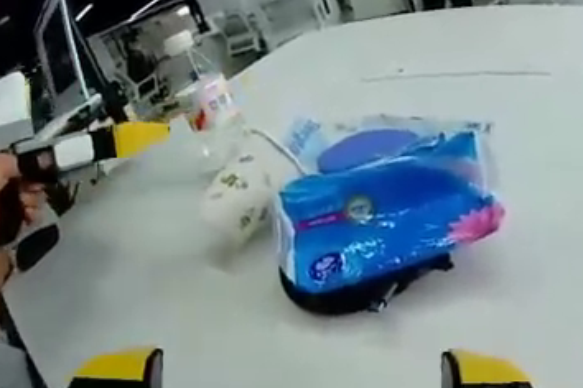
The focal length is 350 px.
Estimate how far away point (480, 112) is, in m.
0.335
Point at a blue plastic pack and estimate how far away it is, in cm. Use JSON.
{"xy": [359, 230], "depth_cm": 20.7}
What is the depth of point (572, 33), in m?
0.452
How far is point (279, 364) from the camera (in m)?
0.191
